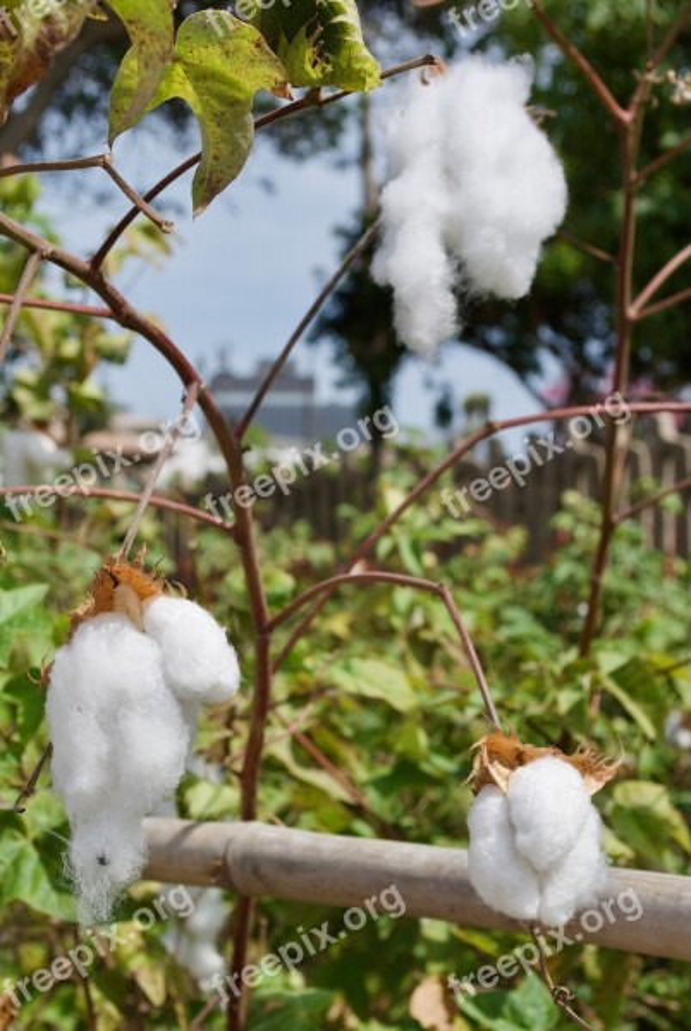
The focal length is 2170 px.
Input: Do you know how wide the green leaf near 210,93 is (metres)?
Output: The green leaf near 210,93: about 0.063m.
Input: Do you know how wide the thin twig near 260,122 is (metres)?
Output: The thin twig near 260,122: about 0.003m.
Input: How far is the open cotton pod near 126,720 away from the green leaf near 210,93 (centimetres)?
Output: My estimate is 19.8cm.
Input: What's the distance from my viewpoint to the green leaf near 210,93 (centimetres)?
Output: It's about 68.3cm away.
